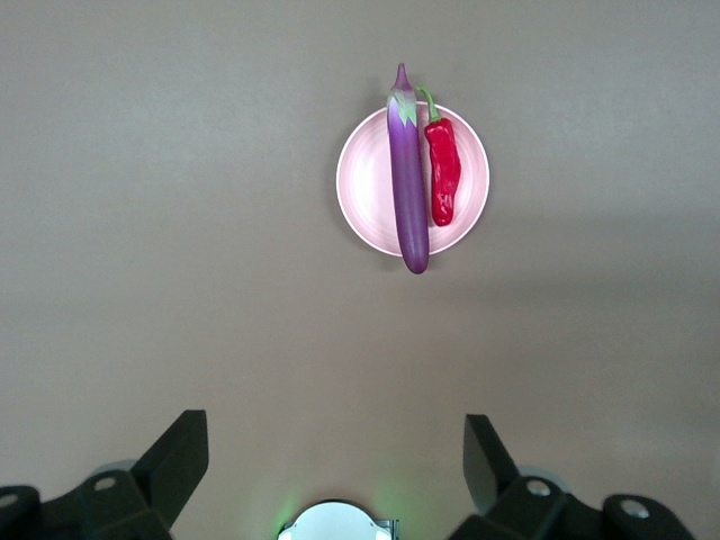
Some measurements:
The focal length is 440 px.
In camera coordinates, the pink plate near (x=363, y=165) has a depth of 23 inches.
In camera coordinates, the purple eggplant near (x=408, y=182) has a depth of 21 inches.
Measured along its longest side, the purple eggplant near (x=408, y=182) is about 10 inches.
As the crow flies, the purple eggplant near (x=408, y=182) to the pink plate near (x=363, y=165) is 3 inches.
